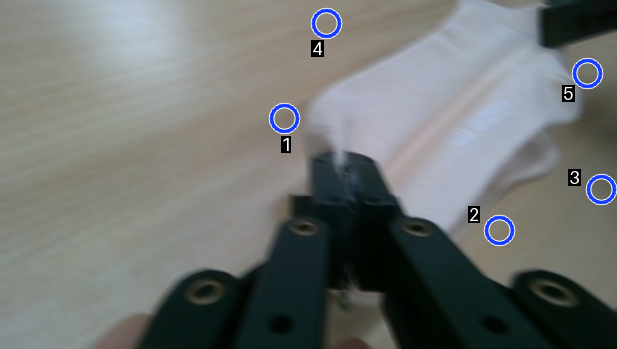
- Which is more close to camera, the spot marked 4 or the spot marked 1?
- the spot marked 1
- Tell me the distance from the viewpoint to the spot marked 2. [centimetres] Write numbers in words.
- sixteen centimetres
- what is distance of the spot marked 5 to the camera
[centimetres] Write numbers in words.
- twenty-nine centimetres
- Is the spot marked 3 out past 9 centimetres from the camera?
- yes
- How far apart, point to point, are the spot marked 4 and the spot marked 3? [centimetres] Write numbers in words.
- twenty-one centimetres
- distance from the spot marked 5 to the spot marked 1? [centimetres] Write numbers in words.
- thirty centimetres
